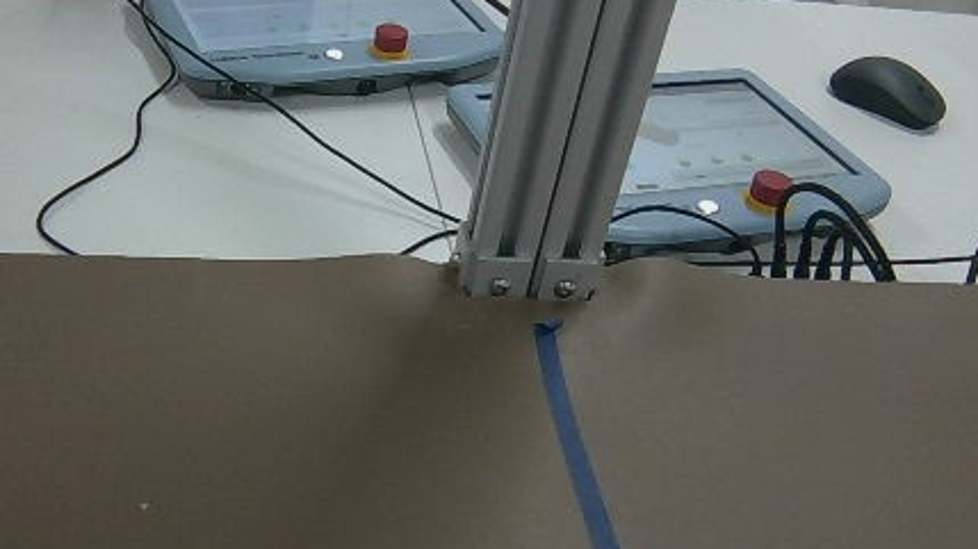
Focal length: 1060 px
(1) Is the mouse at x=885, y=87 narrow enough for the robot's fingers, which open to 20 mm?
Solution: No.
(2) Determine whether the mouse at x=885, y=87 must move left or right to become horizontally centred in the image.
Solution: left
